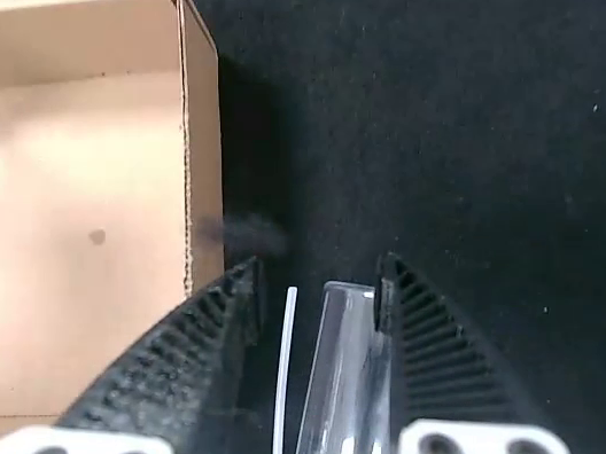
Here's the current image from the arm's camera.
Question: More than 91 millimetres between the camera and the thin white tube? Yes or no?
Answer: Yes

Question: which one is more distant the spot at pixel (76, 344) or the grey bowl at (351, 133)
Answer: No grey bowl in this image

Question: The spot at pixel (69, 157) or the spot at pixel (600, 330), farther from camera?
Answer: The spot at pixel (69, 157)

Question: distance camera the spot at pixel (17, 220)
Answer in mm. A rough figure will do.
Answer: 214 millimetres

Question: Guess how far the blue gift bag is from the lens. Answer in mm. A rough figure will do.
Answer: Blue gift bag not visible

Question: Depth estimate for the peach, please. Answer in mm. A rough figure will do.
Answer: No peach in view

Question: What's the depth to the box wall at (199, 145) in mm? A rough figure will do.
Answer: 173 millimetres

